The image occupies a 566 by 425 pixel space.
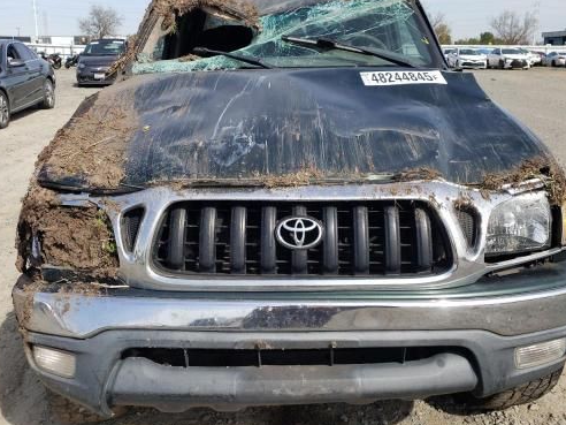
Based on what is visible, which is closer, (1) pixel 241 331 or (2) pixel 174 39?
(1) pixel 241 331

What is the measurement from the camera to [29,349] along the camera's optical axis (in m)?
2.17

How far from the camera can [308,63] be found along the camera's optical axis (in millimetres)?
3258

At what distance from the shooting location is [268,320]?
193 centimetres

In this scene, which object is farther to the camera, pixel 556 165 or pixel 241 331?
pixel 556 165

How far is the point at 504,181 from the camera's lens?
213 centimetres

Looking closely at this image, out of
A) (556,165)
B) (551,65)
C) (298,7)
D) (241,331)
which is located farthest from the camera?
(551,65)

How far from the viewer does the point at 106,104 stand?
2.94 m

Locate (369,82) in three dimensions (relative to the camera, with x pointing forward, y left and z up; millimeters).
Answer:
(2869, -425, 636)

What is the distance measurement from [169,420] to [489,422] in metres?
1.47

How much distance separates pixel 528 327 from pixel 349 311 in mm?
639

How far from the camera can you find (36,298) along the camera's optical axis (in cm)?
203

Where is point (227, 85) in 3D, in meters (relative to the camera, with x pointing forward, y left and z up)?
(2.86, 0.27, 0.61)

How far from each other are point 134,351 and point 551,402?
200 cm

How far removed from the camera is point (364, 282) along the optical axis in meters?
1.99

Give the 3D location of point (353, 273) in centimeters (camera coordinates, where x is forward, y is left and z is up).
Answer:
(203, -24, -21)

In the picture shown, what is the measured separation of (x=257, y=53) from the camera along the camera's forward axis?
3.36m

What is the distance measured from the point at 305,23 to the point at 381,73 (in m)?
0.81

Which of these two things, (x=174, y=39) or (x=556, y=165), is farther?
(x=174, y=39)

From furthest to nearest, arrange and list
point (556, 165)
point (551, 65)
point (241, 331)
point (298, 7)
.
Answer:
point (551, 65) > point (298, 7) > point (556, 165) > point (241, 331)

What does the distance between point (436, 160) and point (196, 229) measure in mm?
918

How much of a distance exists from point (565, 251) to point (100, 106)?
7.21 ft

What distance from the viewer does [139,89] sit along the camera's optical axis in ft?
9.96
